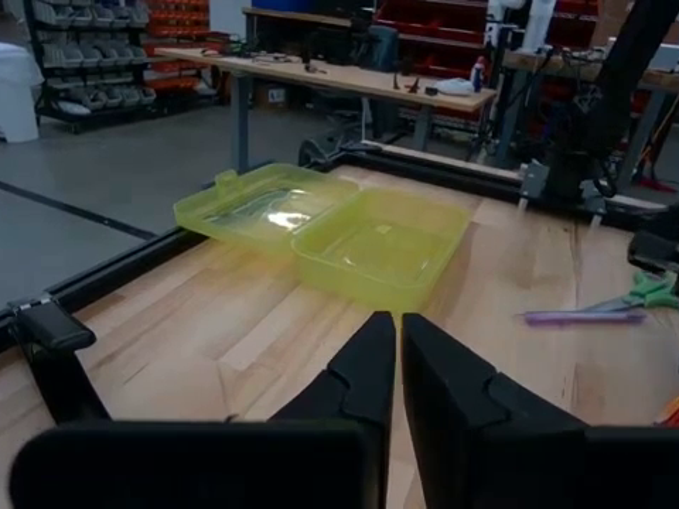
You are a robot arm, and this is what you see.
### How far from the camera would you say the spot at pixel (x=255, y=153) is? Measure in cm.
Depth: 327.6 cm.

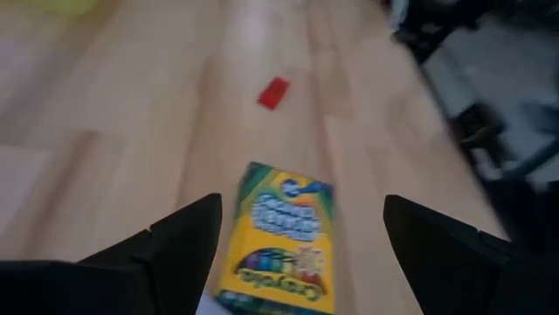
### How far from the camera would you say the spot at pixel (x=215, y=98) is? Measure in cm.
Depth: 28.9 cm.

